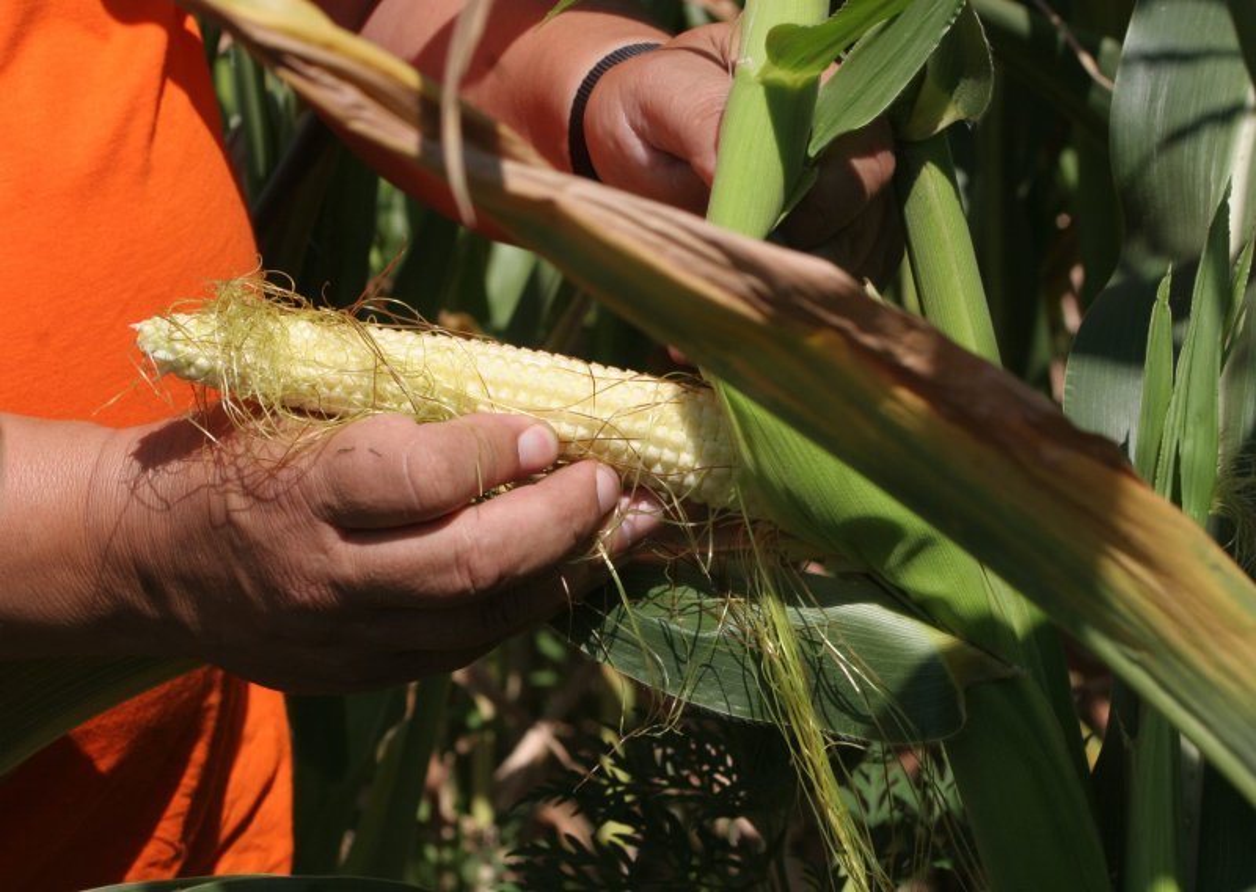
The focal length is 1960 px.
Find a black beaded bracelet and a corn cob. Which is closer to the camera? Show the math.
Black beaded bracelet: pixel (583, 102), depth ~ 67.6 cm
Corn cob: pixel (451, 387), depth ~ 58.1 cm
Compare the depths: 58.1 < 67.6
Closer to the camera: corn cob
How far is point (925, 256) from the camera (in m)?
0.595
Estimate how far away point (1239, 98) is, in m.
0.612
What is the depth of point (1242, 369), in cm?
58.6
